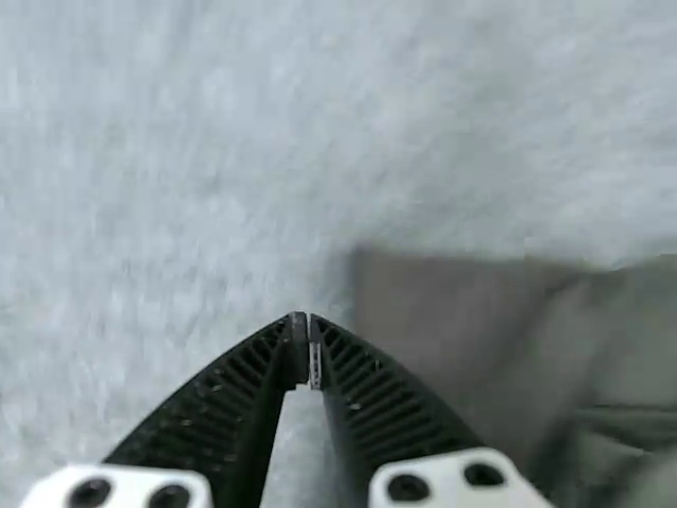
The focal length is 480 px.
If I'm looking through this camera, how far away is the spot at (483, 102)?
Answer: 16.7 centimetres
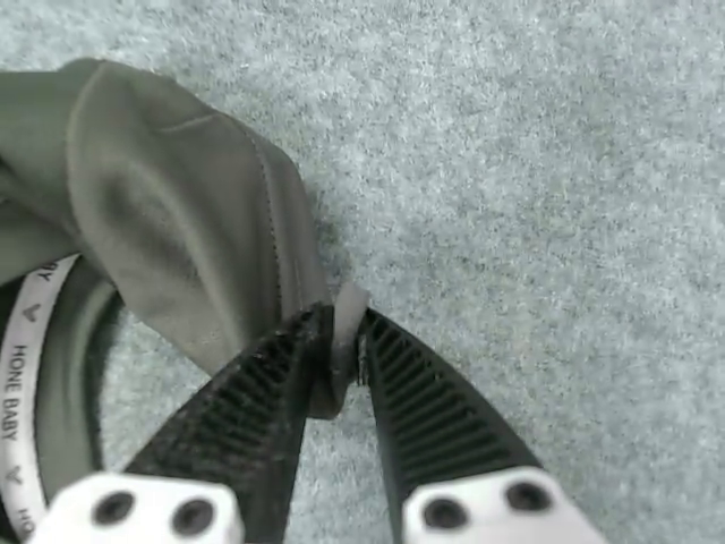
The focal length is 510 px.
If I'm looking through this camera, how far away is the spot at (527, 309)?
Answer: 18.1 centimetres
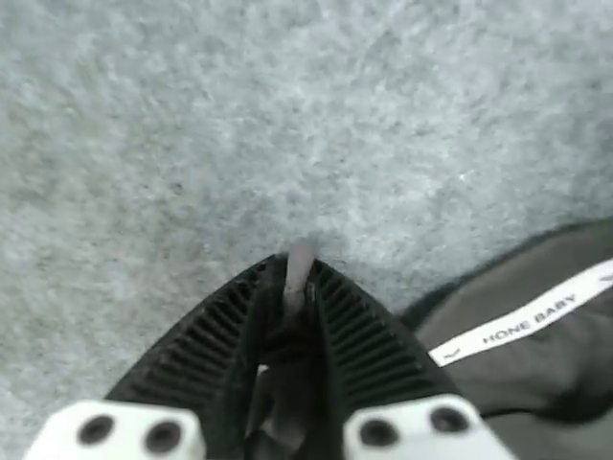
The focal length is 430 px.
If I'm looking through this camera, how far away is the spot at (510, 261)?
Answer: 11.2 centimetres
